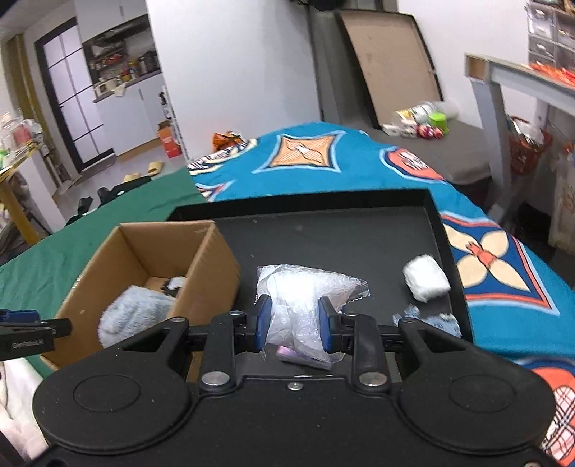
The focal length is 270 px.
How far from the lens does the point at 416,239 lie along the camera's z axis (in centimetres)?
31.9

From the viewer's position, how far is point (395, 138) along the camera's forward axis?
65.0 cm

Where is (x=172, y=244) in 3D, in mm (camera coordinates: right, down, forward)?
(-140, 8, 285)

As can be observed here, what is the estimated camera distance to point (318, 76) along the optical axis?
1.49m

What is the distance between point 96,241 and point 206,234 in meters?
0.40

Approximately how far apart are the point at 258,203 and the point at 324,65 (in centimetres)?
139.8

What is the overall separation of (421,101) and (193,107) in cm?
122.2

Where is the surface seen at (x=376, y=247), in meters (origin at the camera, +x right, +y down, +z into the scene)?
(0.100, 0.013, 0.323)

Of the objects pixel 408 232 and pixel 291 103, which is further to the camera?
pixel 291 103

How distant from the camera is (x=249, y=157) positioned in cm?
60.4

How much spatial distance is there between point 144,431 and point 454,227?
1.255 feet

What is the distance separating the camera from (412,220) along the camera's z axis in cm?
34.4

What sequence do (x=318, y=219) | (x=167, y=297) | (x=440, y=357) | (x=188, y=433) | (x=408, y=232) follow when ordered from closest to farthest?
1. (x=188, y=433)
2. (x=440, y=357)
3. (x=167, y=297)
4. (x=408, y=232)
5. (x=318, y=219)

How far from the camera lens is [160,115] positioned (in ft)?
7.14

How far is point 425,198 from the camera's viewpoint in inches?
13.74

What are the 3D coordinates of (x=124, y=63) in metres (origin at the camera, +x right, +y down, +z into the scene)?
(-1.809, -1.841, 1.959)

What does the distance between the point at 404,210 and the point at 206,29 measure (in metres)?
1.48

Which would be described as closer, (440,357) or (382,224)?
(440,357)

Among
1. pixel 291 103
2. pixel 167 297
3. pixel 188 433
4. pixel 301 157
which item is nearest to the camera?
pixel 188 433

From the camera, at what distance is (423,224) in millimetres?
334

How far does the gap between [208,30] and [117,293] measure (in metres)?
1.49

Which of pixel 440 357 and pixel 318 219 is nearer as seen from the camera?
pixel 440 357

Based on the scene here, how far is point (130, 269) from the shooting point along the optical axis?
30.4 centimetres
